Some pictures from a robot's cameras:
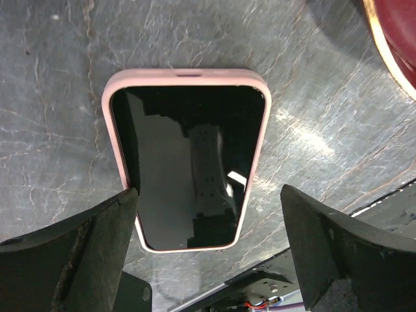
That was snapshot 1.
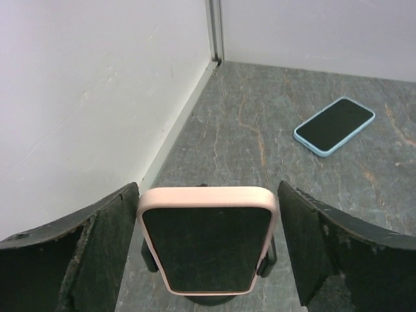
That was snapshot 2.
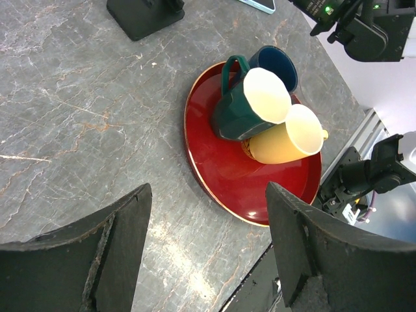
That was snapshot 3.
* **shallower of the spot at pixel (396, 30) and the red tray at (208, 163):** spot at pixel (396, 30)
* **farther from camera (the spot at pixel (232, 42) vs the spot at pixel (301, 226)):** spot at pixel (232, 42)
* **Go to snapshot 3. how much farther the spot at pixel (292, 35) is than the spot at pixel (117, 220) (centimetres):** 53.2
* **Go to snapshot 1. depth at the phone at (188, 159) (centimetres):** 14.0
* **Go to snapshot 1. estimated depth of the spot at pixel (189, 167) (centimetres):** 14.4
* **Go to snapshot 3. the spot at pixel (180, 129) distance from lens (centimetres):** 39.6
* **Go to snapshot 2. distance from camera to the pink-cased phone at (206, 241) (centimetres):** 15.1
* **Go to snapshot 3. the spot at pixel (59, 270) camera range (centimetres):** 6.0
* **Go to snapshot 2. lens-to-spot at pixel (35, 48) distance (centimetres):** 23.3
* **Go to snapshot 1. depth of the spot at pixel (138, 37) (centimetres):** 10.0
